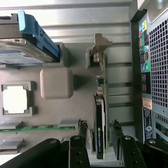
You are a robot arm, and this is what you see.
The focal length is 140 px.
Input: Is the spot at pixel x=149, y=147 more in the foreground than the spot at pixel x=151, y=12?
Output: Yes
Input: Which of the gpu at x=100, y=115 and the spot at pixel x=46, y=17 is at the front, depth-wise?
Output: It looks like the gpu at x=100, y=115 is nearer.
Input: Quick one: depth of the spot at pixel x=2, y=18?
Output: Depth: 12.0 cm.
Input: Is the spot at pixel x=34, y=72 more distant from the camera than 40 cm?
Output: No
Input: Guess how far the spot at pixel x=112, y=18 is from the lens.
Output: Somewhere near 26.9 cm.
